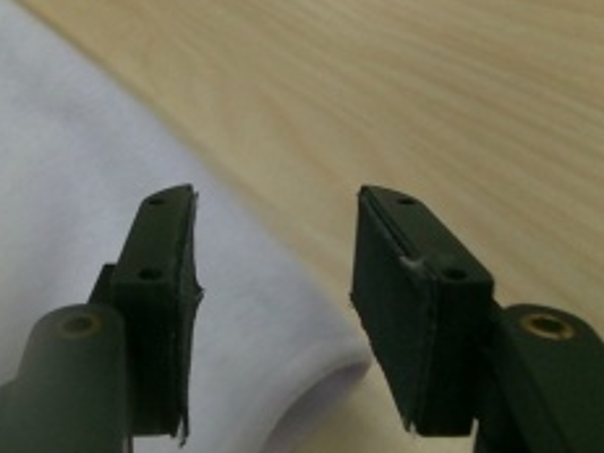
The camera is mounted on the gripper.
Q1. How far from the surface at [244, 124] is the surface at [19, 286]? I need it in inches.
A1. About 3.6 inches apart.

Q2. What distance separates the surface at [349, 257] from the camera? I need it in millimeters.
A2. It's about 175 millimeters away.

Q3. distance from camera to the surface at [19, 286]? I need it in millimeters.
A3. Somewhere near 171 millimeters.

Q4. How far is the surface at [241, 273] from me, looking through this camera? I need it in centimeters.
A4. About 16.3 centimeters from the camera.

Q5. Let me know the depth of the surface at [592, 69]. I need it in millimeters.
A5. The surface at [592, 69] sits about 201 millimeters away.

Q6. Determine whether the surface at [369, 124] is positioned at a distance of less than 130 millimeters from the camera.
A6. No

